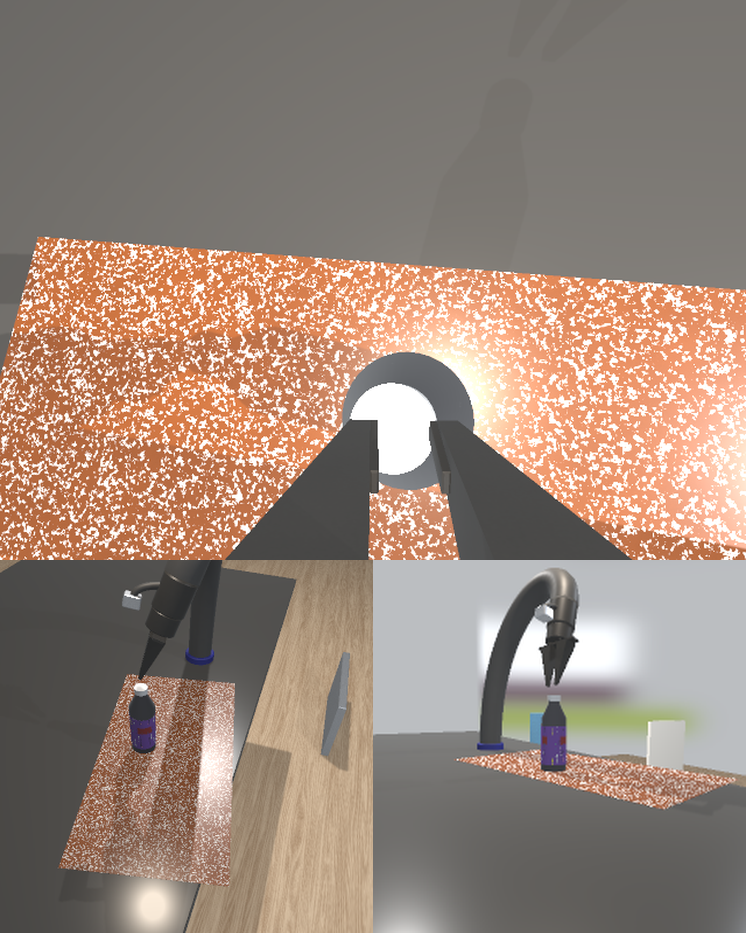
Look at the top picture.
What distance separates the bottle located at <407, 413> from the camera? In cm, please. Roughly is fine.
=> 16 centimetres
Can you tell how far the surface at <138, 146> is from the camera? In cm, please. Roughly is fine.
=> 42 centimetres
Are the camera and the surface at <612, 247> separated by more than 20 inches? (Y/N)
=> N
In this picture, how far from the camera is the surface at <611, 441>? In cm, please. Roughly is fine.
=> 31 centimetres
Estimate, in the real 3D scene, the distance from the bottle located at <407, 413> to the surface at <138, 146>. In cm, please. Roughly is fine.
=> 37 centimetres
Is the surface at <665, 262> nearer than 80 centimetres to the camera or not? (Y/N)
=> Y
